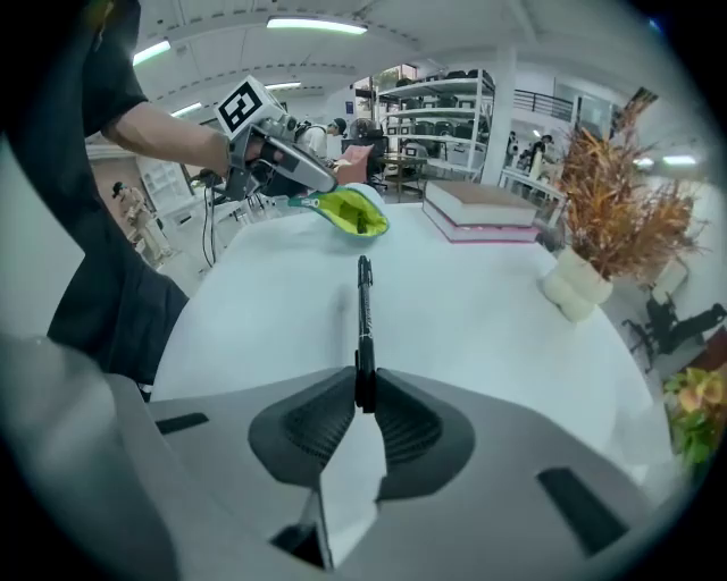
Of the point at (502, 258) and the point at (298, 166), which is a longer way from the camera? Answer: The point at (502, 258) is more distant.
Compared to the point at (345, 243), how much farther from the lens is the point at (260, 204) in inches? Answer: Close to 99.8 inches.
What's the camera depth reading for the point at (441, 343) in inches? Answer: Estimated at 6.3 inches.
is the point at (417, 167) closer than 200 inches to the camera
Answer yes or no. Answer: yes
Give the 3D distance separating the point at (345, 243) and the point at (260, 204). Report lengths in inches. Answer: The distance is about 141.2 inches.
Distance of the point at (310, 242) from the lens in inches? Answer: Approximately 12.1 inches.
